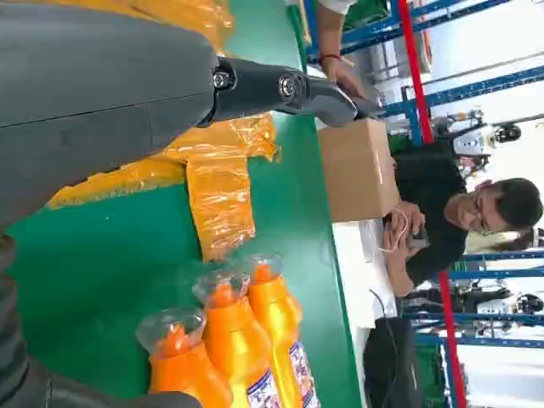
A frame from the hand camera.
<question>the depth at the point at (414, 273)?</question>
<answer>About 1.33 m</answer>
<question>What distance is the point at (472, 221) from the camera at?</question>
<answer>About 1.26 m</answer>
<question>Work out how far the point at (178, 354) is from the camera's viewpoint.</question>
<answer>About 0.31 m</answer>
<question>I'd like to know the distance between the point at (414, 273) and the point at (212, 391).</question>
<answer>About 1.16 m</answer>
